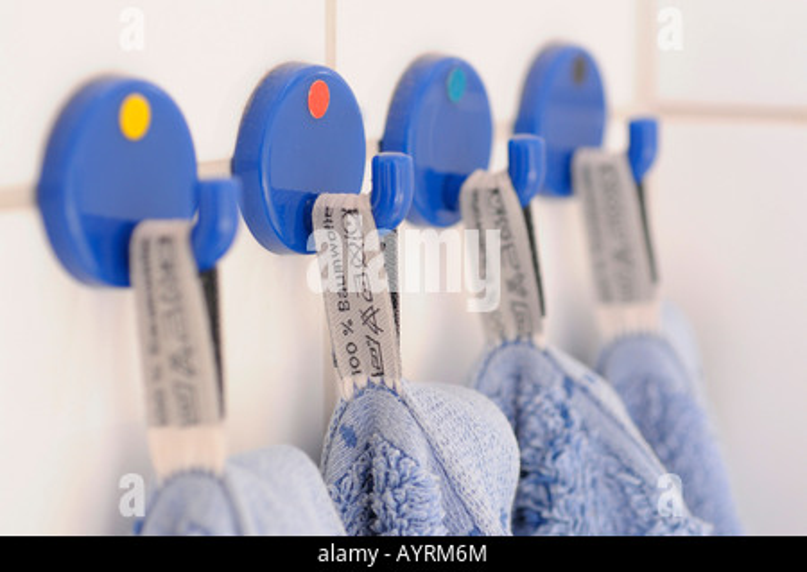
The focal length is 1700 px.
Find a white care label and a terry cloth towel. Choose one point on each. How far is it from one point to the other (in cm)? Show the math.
White care label: pixel (176, 350), depth ≈ 36.6 cm
Terry cloth towel: pixel (578, 450), depth ≈ 48.3 cm
Difference in the image plane ≈ 10.4 cm
Depth difference = 48.3 − 36.6 = 11.7 cm
Straight-line distance = √(difference in the image plane² + depth difference²) = √(10.4² + 11.7²) = 15.7 cm
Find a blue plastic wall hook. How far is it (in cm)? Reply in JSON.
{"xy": [126, 180], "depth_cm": 37.6}
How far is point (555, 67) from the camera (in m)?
0.537
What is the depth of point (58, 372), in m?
0.372
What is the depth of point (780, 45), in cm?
57.1
